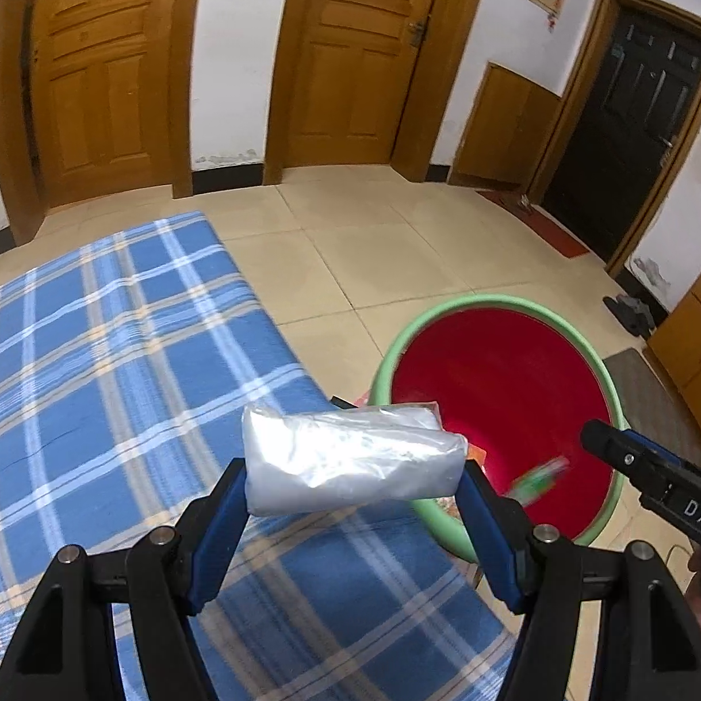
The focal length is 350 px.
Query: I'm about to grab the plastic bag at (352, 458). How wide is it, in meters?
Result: 0.032
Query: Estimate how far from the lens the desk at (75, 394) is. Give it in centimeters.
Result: 17.5
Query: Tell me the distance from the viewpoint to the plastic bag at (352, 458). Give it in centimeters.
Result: 10.5
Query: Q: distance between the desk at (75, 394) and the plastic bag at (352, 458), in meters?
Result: 0.196
